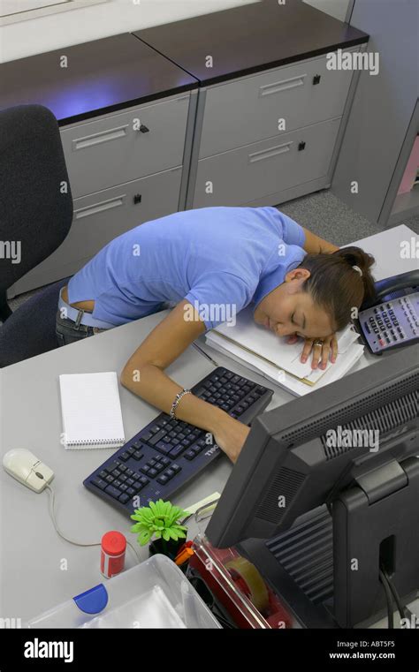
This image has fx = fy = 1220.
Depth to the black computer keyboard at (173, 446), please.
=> About 247.7 cm
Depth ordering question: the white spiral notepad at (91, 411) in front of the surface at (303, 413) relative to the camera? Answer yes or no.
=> No
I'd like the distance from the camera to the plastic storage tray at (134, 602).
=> About 219.3 cm
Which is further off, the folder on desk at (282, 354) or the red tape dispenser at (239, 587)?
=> The folder on desk
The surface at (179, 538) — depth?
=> About 227.9 cm
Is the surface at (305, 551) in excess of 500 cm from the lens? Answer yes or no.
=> No
